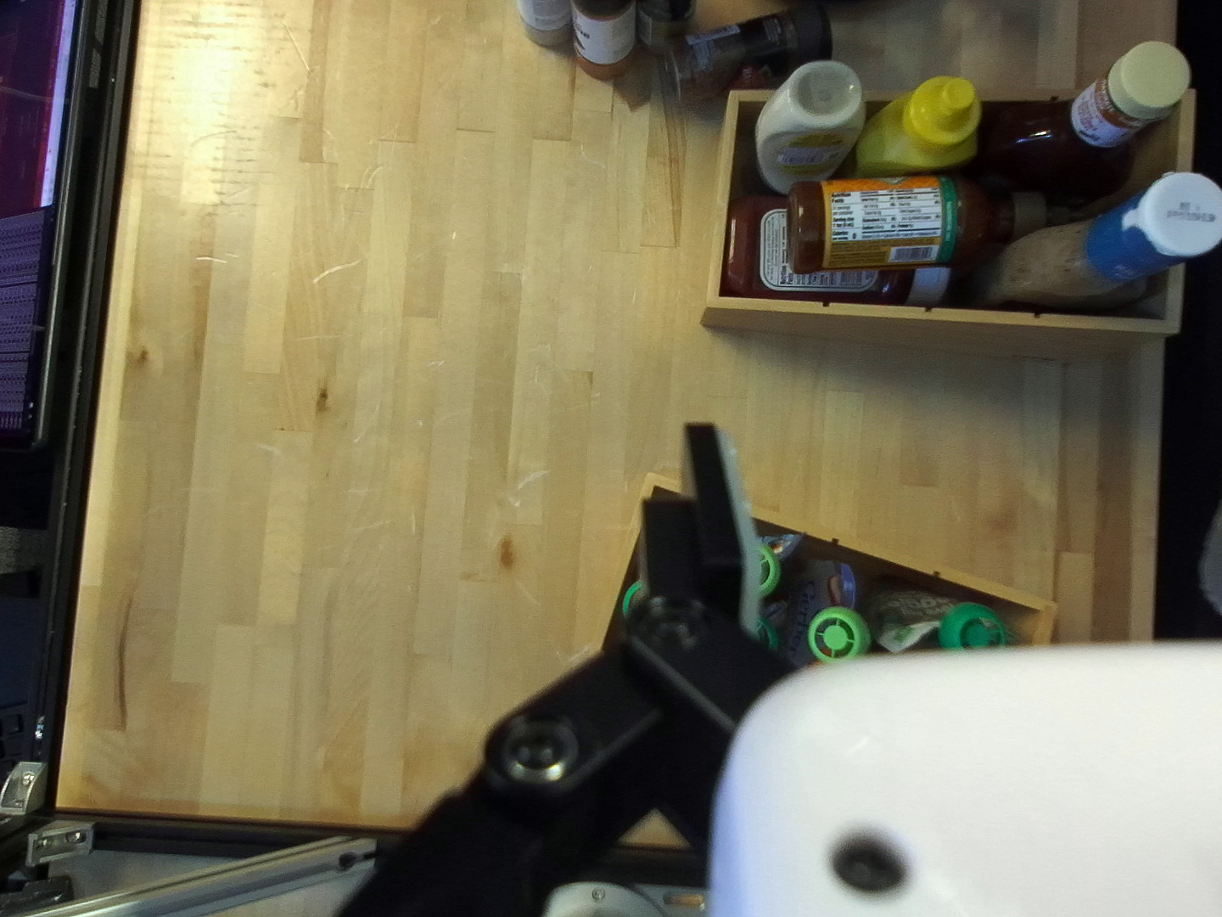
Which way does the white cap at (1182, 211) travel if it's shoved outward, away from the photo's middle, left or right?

right

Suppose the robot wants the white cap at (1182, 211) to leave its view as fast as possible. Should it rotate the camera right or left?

left

